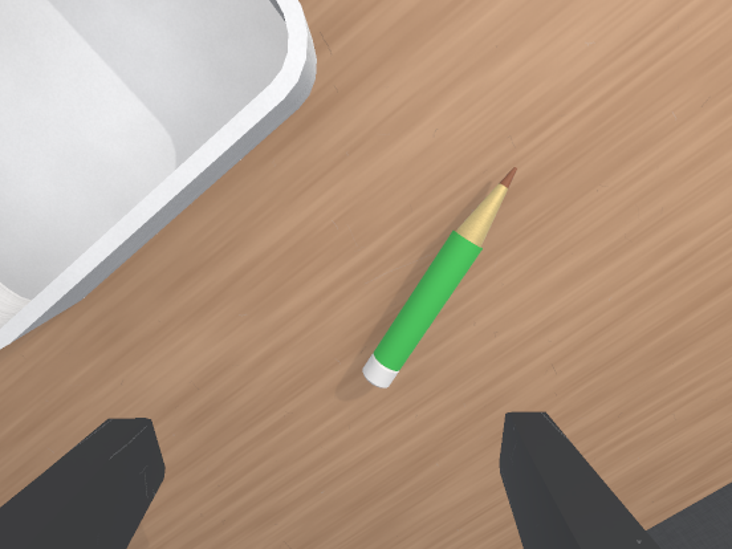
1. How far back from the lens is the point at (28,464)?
18.1 cm
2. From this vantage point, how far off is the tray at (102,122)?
13.8 cm
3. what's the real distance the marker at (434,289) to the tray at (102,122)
12.4 cm
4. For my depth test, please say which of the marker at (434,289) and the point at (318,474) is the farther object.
the point at (318,474)
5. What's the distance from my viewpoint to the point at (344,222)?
15.5 cm
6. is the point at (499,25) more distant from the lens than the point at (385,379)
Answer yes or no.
no
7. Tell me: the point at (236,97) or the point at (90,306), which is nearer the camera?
the point at (236,97)
